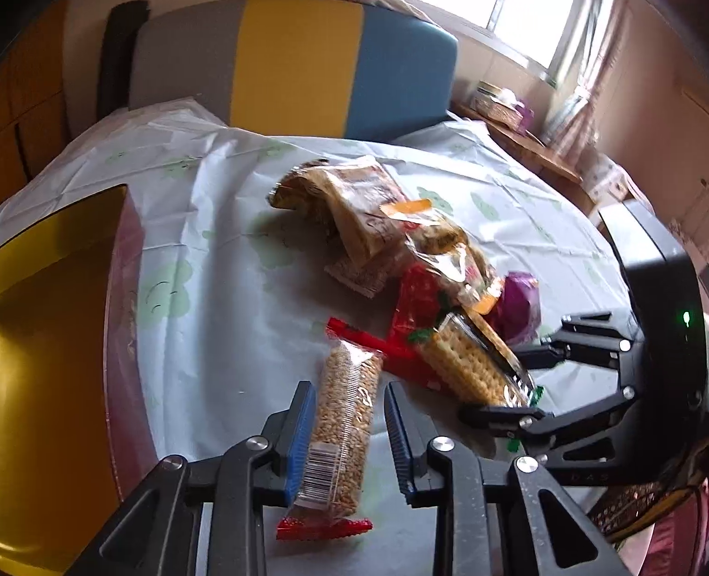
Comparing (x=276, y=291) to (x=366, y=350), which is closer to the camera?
(x=366, y=350)

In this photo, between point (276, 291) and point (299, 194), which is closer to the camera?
point (276, 291)

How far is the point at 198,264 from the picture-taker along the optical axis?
0.644 feet

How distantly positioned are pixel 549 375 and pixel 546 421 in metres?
0.115

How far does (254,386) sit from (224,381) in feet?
0.059

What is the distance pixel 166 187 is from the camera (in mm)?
251

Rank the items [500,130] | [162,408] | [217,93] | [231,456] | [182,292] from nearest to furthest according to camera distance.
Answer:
[231,456] < [162,408] < [182,292] < [217,93] < [500,130]

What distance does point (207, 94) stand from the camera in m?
0.643

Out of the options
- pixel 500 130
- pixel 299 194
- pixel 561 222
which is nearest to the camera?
pixel 299 194

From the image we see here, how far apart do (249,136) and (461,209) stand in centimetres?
30.2

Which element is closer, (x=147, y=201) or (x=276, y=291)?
(x=276, y=291)

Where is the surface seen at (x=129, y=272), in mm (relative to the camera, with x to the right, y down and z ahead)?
(-149, -14, 146)

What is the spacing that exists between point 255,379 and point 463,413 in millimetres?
128

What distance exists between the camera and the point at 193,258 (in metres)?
0.198

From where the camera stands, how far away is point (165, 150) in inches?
12.22

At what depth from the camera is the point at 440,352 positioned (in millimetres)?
158

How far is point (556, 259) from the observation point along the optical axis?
348 millimetres

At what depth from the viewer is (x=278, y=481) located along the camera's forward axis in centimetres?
6.3

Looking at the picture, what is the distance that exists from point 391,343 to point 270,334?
2.95 inches

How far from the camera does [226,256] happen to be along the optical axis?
0.205m

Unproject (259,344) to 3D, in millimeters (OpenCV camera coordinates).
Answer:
(-58, 34, 164)

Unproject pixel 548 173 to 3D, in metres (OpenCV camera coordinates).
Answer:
(0.789, -0.487, 0.905)

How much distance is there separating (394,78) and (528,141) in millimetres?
663
